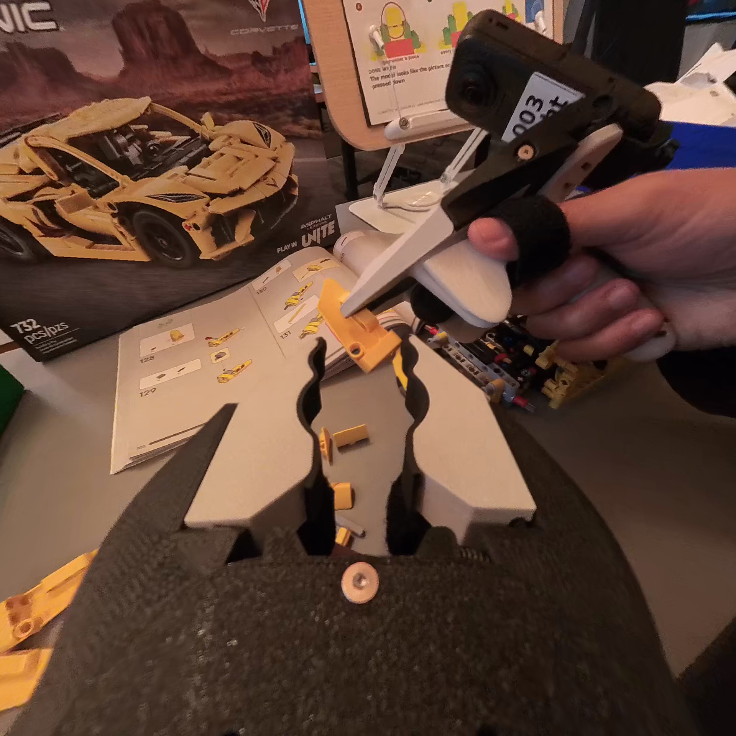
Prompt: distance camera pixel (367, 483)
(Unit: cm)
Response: 20.7

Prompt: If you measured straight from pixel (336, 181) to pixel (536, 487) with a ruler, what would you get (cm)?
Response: 227.3

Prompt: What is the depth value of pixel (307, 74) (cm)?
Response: 33.4

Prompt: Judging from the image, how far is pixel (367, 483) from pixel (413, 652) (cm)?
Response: 16.9

